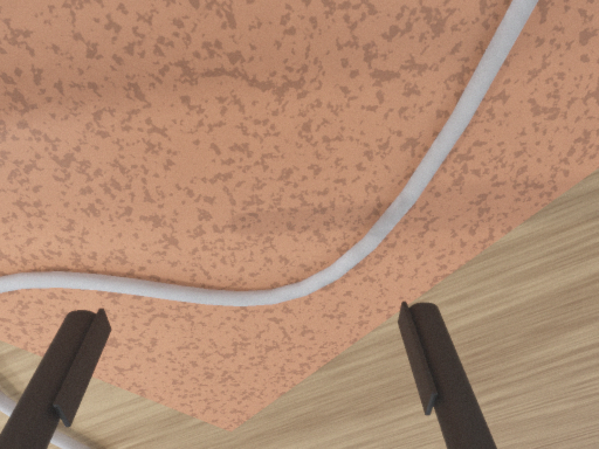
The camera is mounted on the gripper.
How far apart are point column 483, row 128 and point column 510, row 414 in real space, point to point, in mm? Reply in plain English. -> The straight-line distance between point column 483, row 128 and point column 510, row 414 is 211 millimeters.
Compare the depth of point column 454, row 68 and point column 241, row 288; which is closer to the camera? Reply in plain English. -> Looking at point column 454, row 68 and point column 241, row 288, the camera sits closer to point column 454, row 68.
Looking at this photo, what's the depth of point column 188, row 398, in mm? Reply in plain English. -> The camera sees point column 188, row 398 at a depth of 236 millimeters.
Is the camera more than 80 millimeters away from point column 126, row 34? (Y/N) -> Y
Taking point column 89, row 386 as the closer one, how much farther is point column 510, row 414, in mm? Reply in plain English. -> The depth gap between point column 89, row 386 and the farther point column 510, row 414 is 47 millimeters.
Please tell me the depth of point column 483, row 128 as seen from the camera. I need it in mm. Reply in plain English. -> Point column 483, row 128 lies at roughly 155 millimeters from the camera.
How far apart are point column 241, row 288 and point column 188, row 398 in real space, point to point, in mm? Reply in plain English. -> Point column 241, row 288 and point column 188, row 398 sit about 90 millimeters from each other.
